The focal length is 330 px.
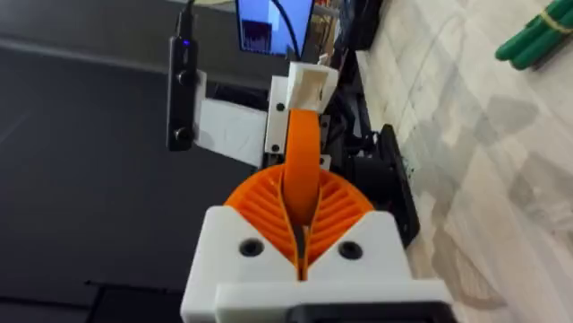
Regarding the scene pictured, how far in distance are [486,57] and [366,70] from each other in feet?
1.367

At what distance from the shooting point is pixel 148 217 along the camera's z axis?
230.6cm

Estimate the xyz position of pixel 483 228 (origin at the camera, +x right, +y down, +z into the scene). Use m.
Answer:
(0.168, 0.063, 0.285)

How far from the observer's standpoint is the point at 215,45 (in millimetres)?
3631

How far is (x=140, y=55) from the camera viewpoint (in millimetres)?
3588

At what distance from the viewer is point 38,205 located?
2.239 m

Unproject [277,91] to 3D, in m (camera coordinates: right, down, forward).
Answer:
(-0.012, -0.060, 0.302)

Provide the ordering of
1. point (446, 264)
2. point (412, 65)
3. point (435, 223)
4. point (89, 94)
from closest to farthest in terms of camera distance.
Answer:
point (446, 264), point (435, 223), point (412, 65), point (89, 94)

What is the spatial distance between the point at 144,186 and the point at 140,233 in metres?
0.435

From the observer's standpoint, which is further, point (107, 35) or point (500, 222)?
point (107, 35)

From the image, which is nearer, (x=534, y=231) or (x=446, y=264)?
(x=534, y=231)

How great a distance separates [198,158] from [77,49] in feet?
6.589

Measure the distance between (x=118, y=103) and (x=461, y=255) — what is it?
345.6cm

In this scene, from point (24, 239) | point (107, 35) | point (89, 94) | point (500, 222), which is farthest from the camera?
point (107, 35)

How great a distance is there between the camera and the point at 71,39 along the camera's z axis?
347.0 centimetres

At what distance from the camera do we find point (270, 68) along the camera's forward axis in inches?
150.00

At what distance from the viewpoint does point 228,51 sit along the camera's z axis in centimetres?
367.6

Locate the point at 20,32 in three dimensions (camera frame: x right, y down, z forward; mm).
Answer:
(-2826, -1296, 3421)

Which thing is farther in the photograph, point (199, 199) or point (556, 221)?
point (199, 199)

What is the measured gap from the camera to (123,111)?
310.6cm

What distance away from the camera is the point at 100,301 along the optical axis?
1.725 meters

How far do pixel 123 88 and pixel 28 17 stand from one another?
4.034 ft

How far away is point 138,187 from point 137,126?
76.6 centimetres
